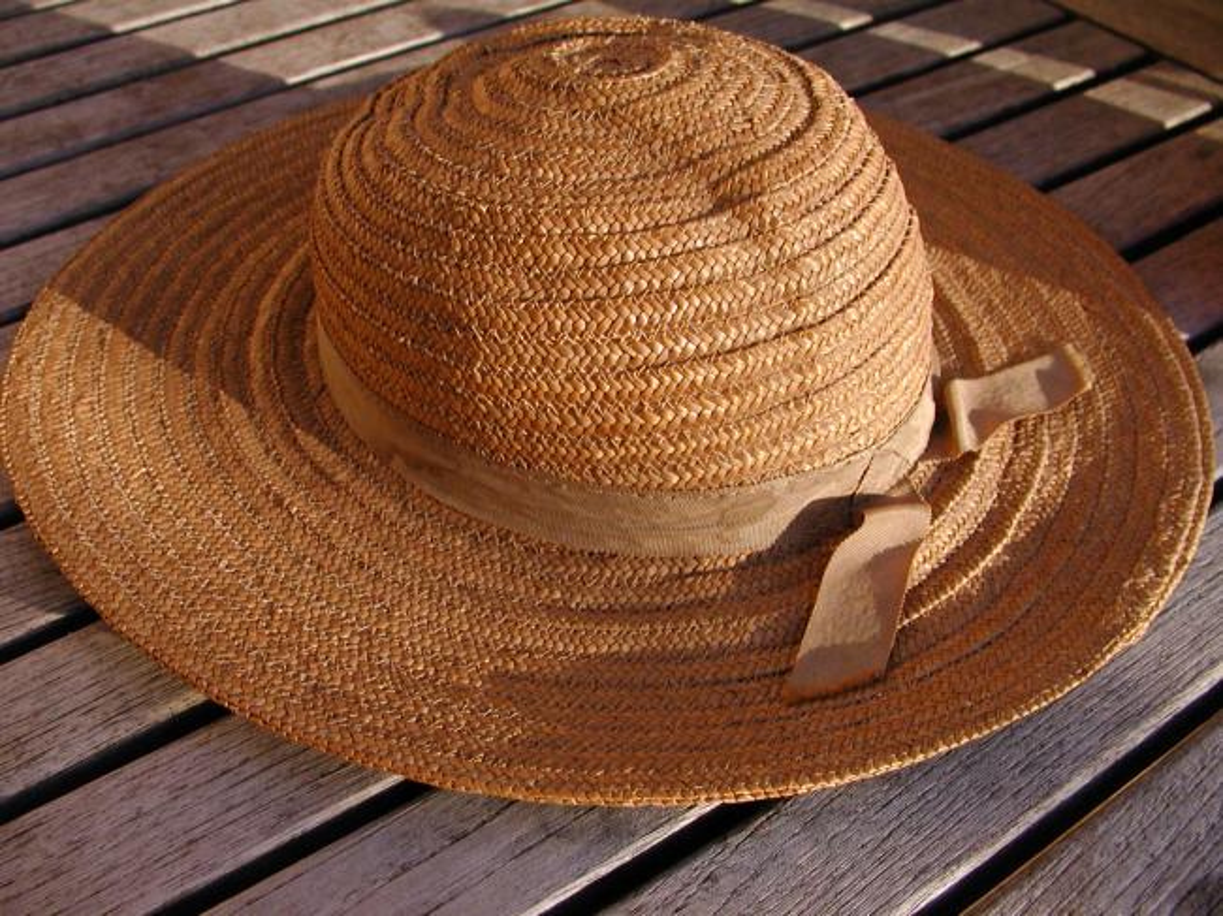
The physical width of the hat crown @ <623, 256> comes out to 7 inches.
